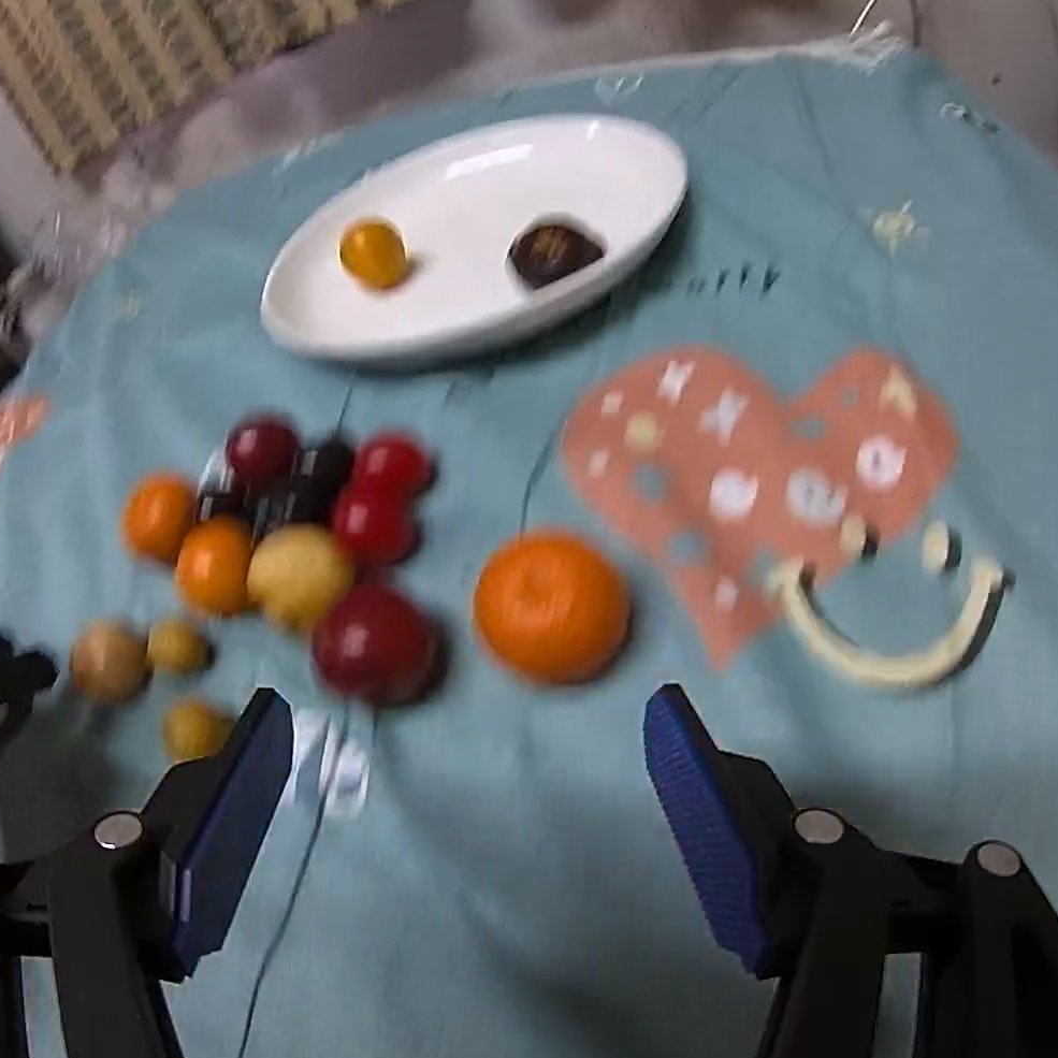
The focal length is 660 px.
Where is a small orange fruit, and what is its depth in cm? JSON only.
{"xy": [372, 254], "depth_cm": 35.3}
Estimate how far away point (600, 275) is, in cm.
27.0
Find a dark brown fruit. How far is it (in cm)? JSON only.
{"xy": [552, 254], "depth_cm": 29.5}
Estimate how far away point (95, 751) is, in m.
0.250
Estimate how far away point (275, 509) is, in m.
0.256
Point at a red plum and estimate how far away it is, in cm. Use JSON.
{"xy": [375, 646], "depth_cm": 19.5}
